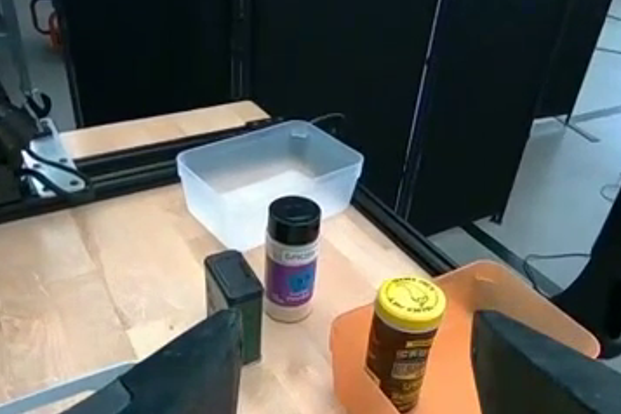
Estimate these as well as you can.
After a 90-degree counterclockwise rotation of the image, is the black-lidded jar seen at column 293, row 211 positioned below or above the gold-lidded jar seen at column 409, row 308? Below.
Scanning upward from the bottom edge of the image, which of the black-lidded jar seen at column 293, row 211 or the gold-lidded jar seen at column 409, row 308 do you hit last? The black-lidded jar.
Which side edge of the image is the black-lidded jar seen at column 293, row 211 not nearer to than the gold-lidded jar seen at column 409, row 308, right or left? Right.
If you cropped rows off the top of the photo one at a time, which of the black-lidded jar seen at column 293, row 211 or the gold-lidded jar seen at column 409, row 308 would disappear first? The black-lidded jar.
